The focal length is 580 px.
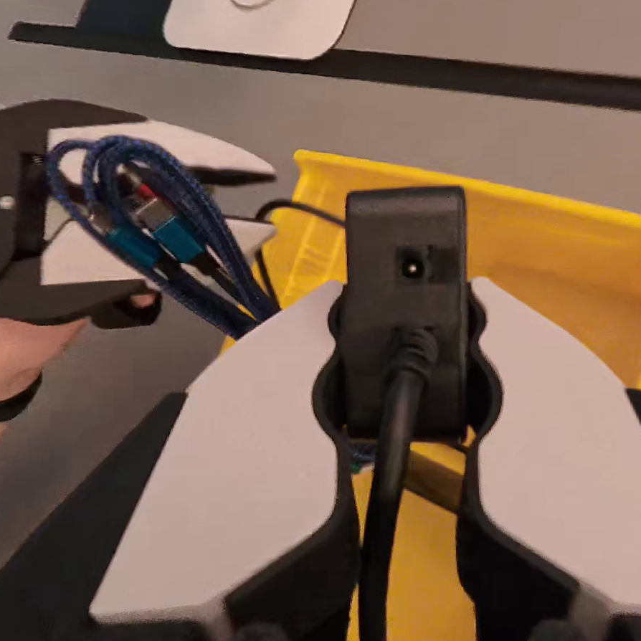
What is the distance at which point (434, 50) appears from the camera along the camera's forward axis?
0.41 metres

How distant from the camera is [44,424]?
1.947ft

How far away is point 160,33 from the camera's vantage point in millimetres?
610

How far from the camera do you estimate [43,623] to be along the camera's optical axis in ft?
0.22

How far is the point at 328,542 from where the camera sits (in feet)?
0.23

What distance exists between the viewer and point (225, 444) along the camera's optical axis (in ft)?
0.29

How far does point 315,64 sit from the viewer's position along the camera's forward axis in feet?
1.57

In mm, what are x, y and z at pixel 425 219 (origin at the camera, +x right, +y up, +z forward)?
(18, 17, 94)

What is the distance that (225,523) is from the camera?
0.08 m

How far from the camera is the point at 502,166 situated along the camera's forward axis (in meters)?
0.36
